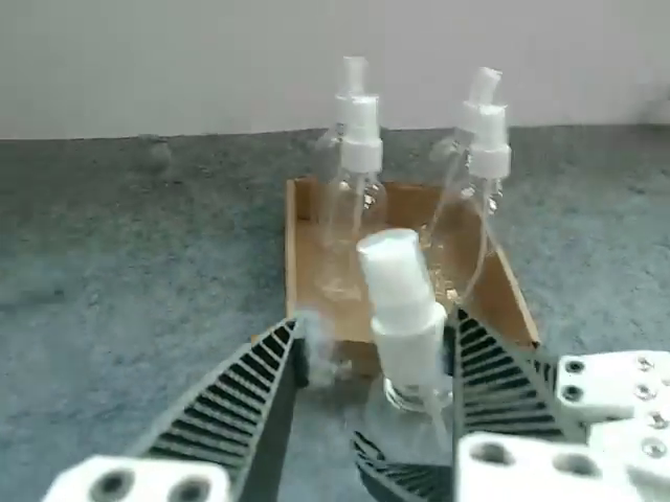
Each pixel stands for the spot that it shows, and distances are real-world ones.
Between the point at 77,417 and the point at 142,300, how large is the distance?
8.6 centimetres

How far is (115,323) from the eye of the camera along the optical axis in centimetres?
31.3

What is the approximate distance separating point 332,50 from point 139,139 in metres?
0.208

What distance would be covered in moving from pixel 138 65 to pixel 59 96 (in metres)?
0.077

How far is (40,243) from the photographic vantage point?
0.356 m

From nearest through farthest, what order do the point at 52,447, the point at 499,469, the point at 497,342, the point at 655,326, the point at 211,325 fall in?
the point at 499,469, the point at 497,342, the point at 52,447, the point at 211,325, the point at 655,326

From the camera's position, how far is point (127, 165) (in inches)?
17.14

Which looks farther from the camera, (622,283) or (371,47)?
(371,47)

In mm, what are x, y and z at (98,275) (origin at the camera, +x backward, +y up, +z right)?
(-340, -18, -168)

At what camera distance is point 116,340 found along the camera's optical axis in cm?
30.4

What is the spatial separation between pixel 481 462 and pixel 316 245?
12.24 inches

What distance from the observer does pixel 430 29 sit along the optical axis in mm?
468

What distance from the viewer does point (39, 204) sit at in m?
0.387

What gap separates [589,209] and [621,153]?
0.142 metres

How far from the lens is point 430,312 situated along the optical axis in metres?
0.136

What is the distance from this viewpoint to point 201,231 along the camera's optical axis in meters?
0.384

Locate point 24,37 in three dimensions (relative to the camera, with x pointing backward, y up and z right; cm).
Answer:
(-38.9, 17.6, -25.6)

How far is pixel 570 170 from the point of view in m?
0.512

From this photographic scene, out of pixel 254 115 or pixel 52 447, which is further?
pixel 254 115

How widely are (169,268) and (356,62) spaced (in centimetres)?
19.7

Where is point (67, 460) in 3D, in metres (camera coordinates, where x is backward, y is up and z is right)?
(-0.250, -0.111, -0.140)

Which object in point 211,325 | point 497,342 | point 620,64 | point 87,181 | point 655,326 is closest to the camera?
point 497,342

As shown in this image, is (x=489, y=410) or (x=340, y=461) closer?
(x=489, y=410)
